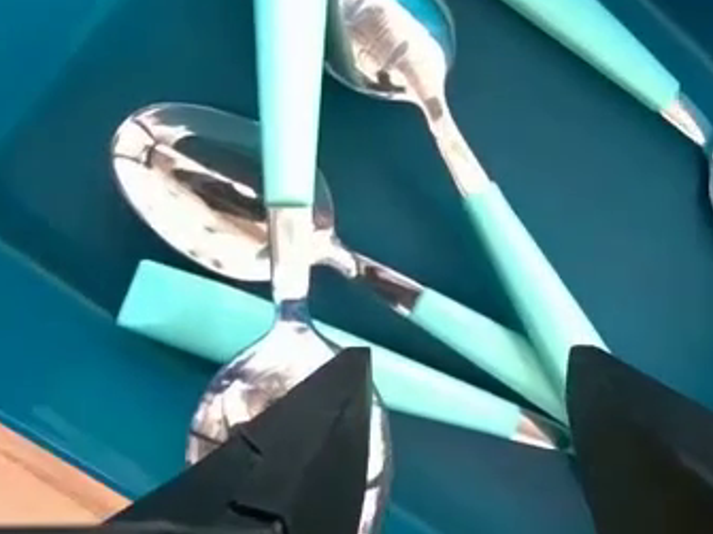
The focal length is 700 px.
In this image, the farther of the teal-green handle near [288, 45] and the teal bin near [47, 13] from the gripper's fingertips is the teal bin.
For the teal-green handle near [288, 45] versus the teal handle near [190, 311] in the camera frame, the vertical direction is up.
The teal handle near [190, 311] sits, compared with the teal bin near [47, 13], to the right in the photo.
